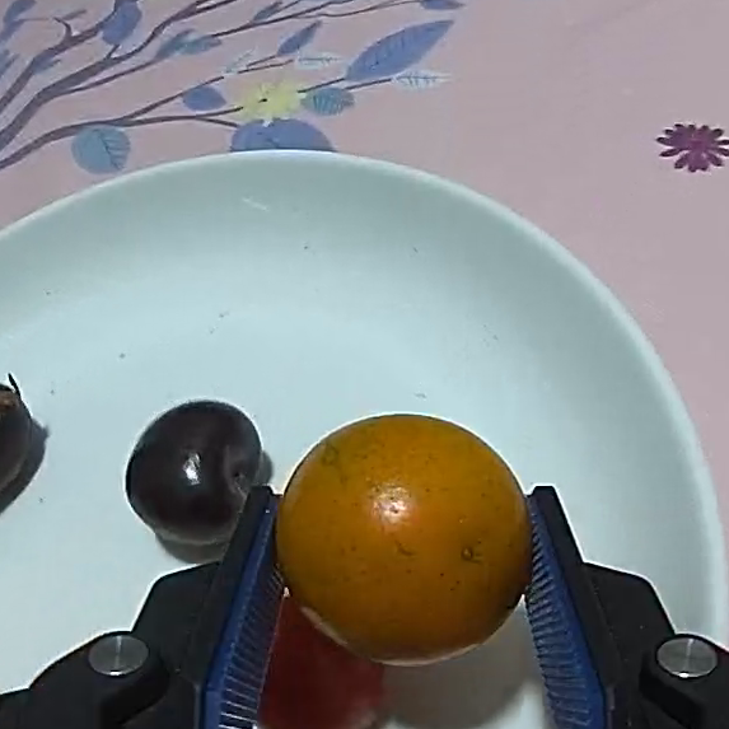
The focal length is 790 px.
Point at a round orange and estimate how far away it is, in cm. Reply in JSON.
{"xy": [402, 548], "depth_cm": 10.1}
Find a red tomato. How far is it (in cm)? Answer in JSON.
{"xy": [325, 699], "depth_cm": 12.7}
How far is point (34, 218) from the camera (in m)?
0.232
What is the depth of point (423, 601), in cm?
10.1
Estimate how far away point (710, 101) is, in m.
0.262
